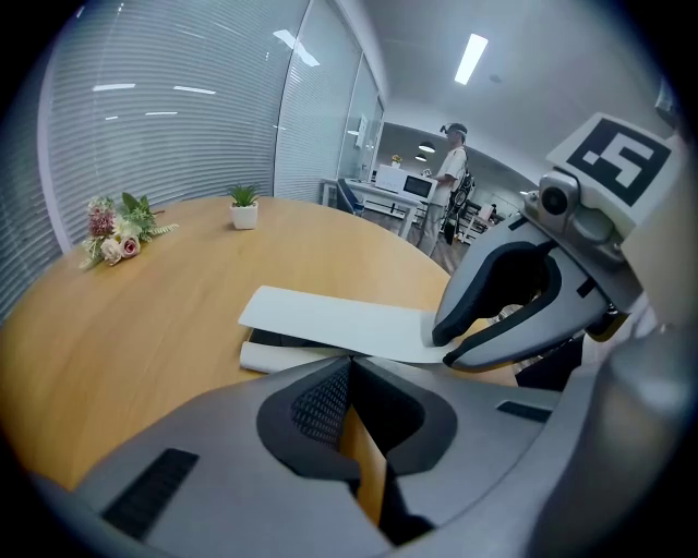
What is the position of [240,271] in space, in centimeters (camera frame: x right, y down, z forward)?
(-14.4, -0.8, 19.5)

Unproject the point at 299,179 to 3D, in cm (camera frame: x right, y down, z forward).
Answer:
(-42.4, -85.3, 125.6)

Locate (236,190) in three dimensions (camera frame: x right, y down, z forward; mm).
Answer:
(-221, -174, 263)

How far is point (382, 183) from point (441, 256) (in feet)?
5.432

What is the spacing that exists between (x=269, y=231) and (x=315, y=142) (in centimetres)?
148.2

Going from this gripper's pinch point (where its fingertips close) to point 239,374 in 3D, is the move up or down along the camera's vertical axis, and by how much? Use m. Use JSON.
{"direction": "down", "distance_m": 0.021}

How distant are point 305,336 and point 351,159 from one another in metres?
2.701

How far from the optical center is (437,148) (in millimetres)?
3152

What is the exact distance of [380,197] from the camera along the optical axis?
5.111 feet

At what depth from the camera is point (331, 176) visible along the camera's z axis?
1767mm

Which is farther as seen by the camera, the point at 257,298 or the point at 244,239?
the point at 244,239

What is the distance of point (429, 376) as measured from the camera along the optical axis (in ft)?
0.244

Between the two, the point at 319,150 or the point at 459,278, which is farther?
the point at 319,150

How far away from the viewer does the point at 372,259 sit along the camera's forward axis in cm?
29.2

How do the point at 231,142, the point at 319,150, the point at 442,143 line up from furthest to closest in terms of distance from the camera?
the point at 442,143 > the point at 319,150 > the point at 231,142

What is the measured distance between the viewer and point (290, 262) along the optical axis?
236 millimetres

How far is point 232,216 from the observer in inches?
10.60

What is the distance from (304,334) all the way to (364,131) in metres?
3.147

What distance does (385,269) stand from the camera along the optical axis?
27.4 cm

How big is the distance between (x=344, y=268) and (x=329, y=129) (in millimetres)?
1873

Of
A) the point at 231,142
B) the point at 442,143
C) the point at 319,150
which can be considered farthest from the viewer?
the point at 442,143

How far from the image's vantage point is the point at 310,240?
1.011 ft

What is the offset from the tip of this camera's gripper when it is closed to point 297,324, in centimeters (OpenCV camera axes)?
(-4.7, -1.8, 0.9)

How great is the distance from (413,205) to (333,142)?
44.47 inches

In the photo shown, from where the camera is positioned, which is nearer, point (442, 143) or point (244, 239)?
point (244, 239)

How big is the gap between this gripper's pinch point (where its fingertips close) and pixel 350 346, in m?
0.008

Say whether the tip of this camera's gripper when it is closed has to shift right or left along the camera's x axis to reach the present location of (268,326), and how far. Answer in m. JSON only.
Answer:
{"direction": "left", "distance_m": 0.068}
